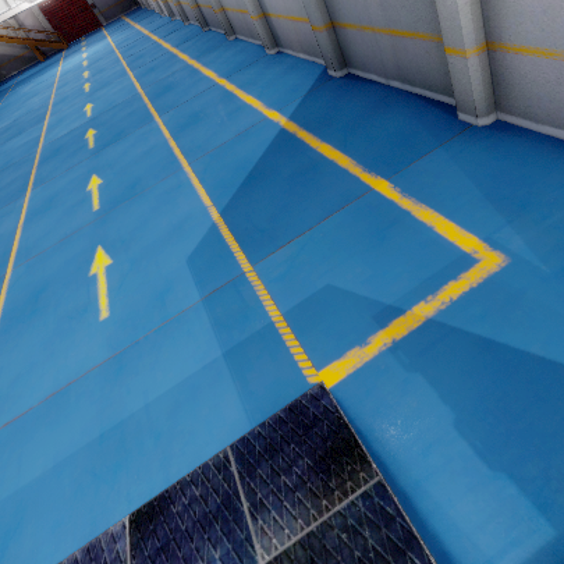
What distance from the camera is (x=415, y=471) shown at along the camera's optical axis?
339 cm

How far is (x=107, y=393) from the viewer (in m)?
5.24

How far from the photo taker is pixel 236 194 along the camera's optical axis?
23.4ft

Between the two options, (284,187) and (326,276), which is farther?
(284,187)

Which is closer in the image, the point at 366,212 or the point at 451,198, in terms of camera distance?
the point at 451,198

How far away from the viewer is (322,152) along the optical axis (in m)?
6.91

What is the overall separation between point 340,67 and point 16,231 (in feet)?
26.1

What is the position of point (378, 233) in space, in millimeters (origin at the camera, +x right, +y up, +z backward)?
(1123, 592, -5156)

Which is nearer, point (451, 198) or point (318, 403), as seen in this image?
point (318, 403)

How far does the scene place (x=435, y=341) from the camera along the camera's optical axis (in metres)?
3.97

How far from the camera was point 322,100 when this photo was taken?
27.0 feet

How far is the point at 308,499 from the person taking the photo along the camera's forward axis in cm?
349

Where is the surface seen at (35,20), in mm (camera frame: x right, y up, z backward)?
(-21920, 23270, -36807)

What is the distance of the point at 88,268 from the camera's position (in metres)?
7.43

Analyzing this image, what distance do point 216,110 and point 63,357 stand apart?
673 cm

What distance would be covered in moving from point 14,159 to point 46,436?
1316 centimetres

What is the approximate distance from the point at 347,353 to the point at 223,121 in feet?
23.1

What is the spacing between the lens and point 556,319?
3.65 m

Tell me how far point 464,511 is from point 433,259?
7.42 ft

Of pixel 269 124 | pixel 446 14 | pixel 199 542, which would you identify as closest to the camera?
pixel 199 542

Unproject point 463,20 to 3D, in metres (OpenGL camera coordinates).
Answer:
(2.10, 3.04, -4.76)

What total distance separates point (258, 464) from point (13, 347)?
468 centimetres

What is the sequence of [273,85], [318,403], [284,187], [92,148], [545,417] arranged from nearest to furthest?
1. [545,417]
2. [318,403]
3. [284,187]
4. [273,85]
5. [92,148]
